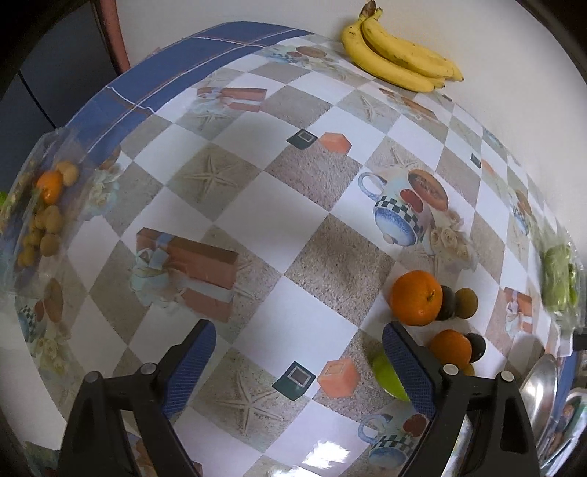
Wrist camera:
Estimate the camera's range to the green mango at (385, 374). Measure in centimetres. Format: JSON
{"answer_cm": 13.2}
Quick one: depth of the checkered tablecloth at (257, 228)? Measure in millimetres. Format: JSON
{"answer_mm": 164}
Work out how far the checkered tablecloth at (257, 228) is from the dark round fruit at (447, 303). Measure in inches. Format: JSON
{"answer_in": 6.1}
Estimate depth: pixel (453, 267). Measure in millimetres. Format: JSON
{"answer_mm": 171}
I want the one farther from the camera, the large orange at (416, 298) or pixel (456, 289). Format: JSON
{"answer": "pixel (456, 289)"}
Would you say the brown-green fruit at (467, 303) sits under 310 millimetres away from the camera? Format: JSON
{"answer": true}
